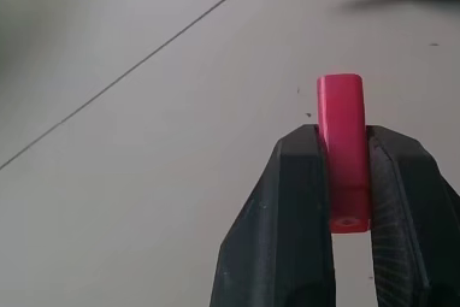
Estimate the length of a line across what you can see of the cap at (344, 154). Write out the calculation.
Real size ≈ 3.1 cm
Opposite edges: (338, 75), (350, 232)
Size in pixels = √((350 - 338)² + (232 - 75)²) = 157 px
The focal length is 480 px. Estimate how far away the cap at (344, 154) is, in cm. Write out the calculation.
Depth = focal length · real size / size in pixels = 480 · 3.1 / 157 = 9.5 cm
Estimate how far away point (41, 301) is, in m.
0.19
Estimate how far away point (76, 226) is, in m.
0.21
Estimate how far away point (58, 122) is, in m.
0.25
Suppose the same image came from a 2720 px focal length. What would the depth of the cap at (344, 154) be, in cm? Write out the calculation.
Depth = focal length · real size / size in pixels = 2720 · 3.1 / 157 = 53.7 cm
